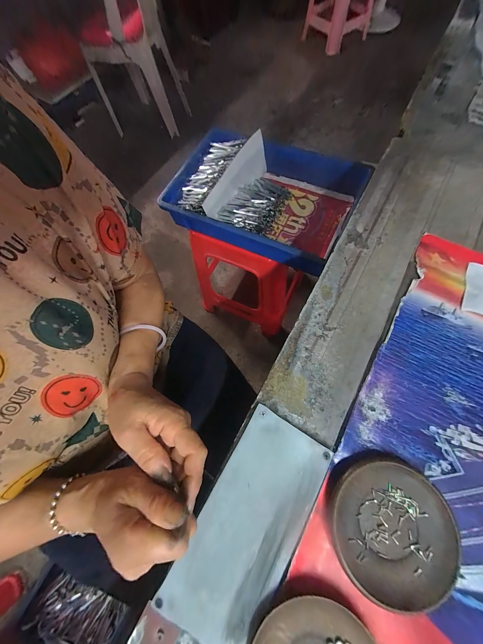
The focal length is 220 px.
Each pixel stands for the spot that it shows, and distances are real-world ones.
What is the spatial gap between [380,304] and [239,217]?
1.130 feet

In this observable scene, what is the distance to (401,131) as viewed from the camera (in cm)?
42.0

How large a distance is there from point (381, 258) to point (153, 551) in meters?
0.41

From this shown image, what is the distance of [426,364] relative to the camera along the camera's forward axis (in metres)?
0.27

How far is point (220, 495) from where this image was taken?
22.7cm

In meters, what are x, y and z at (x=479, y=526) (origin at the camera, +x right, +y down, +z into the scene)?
(0.235, 0.202, 0.217)

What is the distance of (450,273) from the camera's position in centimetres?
30.4

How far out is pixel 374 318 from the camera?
28.7cm

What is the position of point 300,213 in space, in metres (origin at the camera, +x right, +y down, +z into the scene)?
(0.151, -0.277, 0.560)

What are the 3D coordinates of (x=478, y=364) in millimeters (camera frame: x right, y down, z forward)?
(288, 52, 266)

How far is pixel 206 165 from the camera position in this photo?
54.7cm

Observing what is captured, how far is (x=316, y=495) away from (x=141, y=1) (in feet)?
6.60

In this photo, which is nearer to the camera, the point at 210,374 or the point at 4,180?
the point at 4,180

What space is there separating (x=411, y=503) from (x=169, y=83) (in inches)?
84.10

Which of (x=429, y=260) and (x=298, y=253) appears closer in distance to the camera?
(x=429, y=260)

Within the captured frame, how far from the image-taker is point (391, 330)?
278 mm

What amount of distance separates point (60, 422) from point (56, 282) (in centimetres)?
14.0

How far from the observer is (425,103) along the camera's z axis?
43.6cm

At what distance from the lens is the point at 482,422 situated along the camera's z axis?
0.25 metres

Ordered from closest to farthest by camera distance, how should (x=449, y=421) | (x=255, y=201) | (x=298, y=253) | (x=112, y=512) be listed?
1. (x=112, y=512)
2. (x=449, y=421)
3. (x=298, y=253)
4. (x=255, y=201)

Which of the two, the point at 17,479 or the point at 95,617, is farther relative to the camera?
the point at 95,617

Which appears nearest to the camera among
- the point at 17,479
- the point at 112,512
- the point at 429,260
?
the point at 112,512

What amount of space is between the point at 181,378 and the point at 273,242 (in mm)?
317
